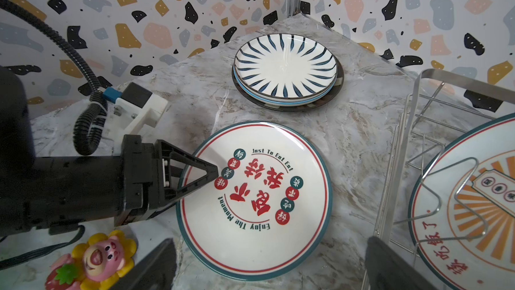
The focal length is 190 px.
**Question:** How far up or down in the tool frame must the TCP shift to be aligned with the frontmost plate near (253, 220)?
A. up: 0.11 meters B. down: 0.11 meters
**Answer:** B

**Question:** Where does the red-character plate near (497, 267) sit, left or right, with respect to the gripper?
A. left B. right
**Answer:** B

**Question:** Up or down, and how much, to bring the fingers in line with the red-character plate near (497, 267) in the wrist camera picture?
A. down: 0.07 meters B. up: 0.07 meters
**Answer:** A

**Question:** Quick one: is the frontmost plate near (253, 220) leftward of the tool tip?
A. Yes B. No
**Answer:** A

